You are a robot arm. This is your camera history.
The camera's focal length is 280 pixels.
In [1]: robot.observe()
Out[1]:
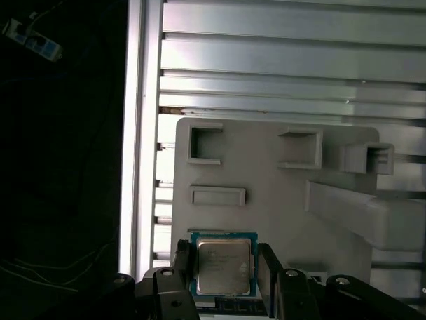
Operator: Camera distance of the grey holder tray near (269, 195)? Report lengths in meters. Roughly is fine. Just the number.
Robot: 0.30
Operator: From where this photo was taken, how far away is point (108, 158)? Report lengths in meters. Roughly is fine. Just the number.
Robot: 1.14
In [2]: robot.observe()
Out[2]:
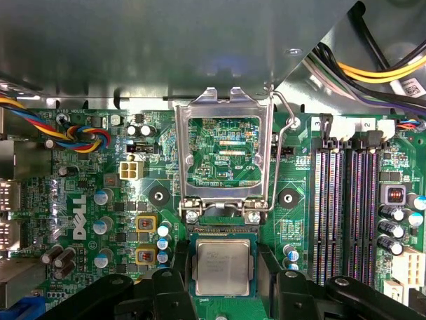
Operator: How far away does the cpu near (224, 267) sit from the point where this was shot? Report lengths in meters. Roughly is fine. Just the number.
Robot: 0.15
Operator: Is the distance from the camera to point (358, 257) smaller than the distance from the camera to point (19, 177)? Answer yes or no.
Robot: No.
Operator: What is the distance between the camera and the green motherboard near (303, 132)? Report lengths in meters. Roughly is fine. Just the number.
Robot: 0.16
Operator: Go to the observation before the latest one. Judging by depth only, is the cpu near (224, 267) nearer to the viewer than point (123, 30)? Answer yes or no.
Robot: Yes.
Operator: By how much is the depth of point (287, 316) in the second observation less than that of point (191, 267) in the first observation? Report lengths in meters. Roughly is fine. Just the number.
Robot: 0.07
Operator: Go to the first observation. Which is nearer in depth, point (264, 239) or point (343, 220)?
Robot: point (343, 220)
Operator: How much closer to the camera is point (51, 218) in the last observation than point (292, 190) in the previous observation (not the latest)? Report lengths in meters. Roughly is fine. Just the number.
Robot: 0.13
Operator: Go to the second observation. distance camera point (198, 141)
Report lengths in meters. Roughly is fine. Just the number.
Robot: 0.16
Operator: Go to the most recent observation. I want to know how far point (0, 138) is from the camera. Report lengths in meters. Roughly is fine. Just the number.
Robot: 0.13
